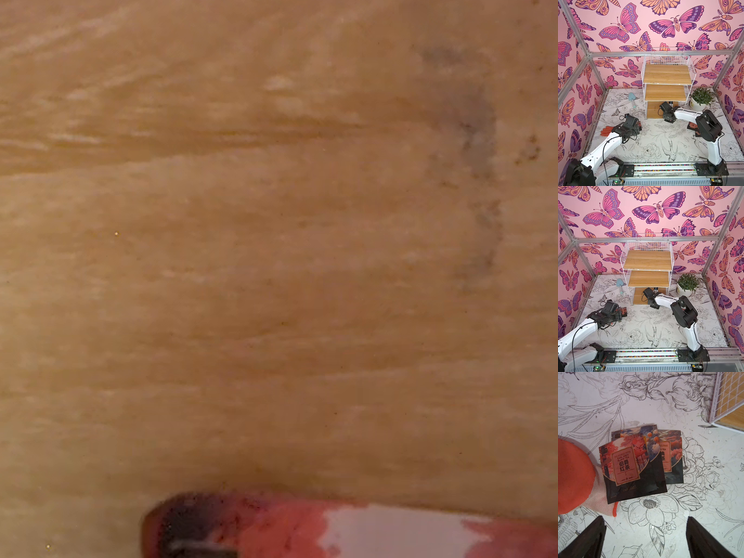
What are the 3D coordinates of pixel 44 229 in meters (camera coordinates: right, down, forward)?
(-0.033, -0.006, 0.103)

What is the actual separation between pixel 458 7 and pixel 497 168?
2.3 cm

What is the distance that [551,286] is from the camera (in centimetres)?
9.8

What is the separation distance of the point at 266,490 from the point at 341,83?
53mm

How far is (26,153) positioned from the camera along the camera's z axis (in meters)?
0.105

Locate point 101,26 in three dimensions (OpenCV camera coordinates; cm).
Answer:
(-2.6, -3.4, 10.8)

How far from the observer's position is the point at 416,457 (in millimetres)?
96

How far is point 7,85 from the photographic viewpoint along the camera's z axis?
0.107 metres

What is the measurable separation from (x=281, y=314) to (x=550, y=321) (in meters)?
0.036

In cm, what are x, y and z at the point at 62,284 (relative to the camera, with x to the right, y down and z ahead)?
(-3.0, 0.1, 10.2)

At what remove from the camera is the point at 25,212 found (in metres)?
0.104

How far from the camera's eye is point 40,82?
0.351ft

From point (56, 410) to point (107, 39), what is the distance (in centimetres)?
5.0

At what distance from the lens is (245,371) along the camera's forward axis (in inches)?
3.90

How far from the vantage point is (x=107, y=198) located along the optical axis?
4.07 inches

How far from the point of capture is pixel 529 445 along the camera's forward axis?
95mm

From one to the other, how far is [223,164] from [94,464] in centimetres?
4.2
